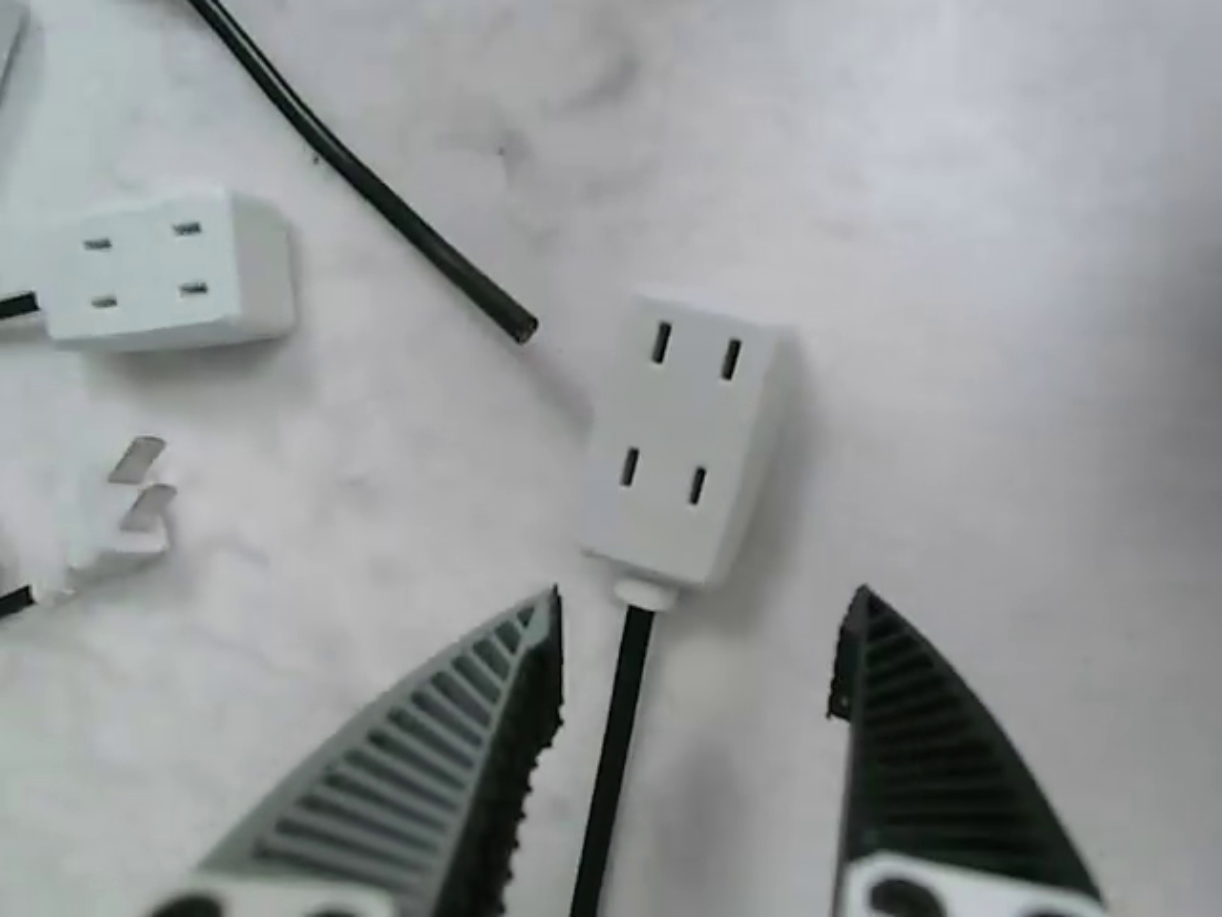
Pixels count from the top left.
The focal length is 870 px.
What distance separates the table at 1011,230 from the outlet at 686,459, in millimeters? Straight-line distance, the table at 1011,230 to the outlet at 686,459: 60 mm.
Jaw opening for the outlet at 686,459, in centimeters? A gripper closing on the outlet at 686,459 needs an opening of about 3.0 cm.
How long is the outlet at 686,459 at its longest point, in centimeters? The estimate for the length of the outlet at 686,459 is 4.5 cm.
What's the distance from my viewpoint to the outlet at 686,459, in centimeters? The outlet at 686,459 is at a depth of 14.3 cm.
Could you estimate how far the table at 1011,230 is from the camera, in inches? The table at 1011,230 appears at a camera distance of 5.2 in.
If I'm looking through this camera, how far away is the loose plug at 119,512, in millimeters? From the viewpoint of this photo, the loose plug at 119,512 is 169 mm away.
